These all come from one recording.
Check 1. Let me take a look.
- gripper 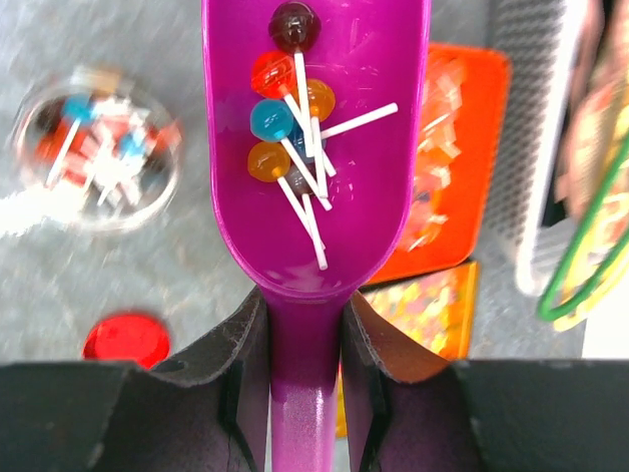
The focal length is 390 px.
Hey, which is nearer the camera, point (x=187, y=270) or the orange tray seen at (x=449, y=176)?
point (x=187, y=270)
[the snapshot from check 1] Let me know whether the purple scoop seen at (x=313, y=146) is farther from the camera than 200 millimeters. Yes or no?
No
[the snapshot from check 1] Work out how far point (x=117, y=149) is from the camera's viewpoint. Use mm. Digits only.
221
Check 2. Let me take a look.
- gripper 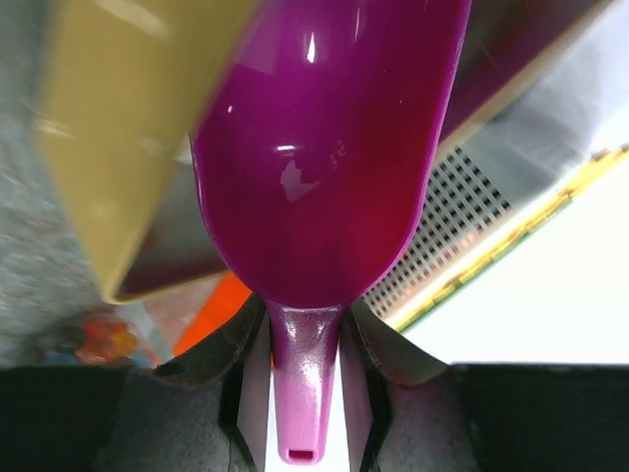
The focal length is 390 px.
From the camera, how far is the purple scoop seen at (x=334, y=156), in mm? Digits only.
104
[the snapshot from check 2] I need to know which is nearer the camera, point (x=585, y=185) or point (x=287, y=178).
point (x=287, y=178)
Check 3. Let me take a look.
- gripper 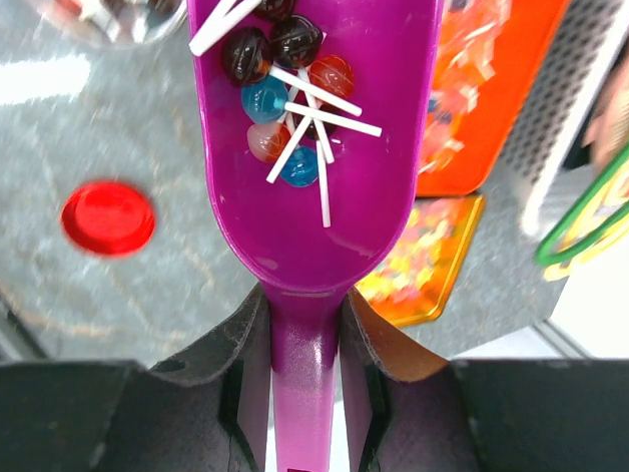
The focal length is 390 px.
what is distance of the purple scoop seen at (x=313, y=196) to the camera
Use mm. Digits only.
129
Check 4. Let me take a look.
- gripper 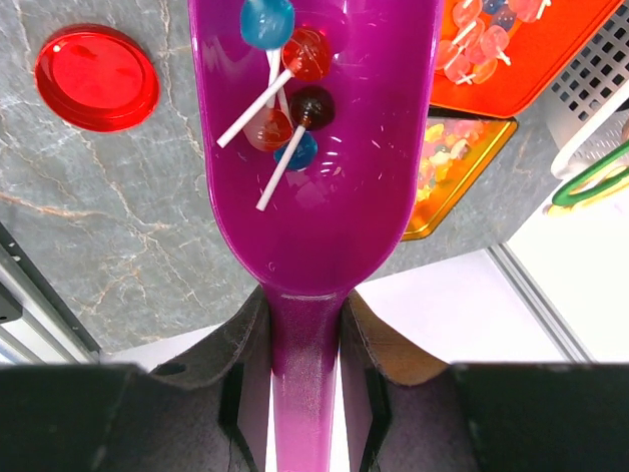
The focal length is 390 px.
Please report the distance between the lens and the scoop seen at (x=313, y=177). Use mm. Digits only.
119
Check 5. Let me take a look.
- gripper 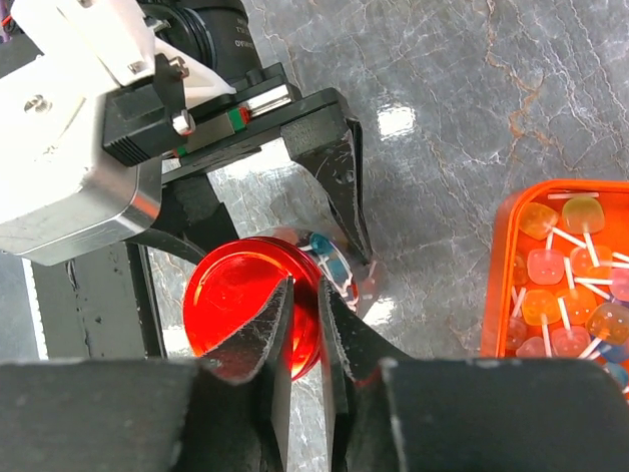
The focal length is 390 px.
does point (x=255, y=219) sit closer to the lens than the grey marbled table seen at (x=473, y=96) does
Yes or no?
No
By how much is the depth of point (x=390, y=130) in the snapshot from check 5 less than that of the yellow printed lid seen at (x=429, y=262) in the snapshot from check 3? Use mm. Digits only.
178
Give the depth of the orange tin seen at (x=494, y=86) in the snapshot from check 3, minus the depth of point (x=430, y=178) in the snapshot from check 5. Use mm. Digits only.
73
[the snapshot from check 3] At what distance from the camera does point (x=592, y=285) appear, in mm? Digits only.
614
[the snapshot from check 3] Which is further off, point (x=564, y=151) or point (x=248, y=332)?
point (x=564, y=151)
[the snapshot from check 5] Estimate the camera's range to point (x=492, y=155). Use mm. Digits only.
254
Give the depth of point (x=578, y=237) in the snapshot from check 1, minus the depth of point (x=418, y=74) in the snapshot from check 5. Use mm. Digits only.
54
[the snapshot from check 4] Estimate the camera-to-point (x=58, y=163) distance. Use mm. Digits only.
271
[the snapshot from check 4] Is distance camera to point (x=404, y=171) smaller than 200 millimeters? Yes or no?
Yes
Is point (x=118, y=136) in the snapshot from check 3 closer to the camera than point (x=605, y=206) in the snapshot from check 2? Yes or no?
Yes
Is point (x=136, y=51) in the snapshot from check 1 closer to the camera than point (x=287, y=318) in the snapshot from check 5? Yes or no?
No
